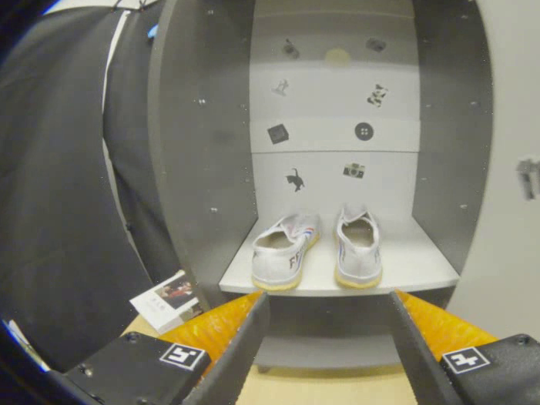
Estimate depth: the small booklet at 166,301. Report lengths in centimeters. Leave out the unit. 57.6
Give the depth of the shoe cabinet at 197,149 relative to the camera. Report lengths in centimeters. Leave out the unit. 30.9
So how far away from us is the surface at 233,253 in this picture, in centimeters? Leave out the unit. 40.8
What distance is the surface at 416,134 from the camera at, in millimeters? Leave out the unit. 433
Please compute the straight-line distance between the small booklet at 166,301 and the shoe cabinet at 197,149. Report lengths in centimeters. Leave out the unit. 48.8
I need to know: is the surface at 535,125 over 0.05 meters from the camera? yes
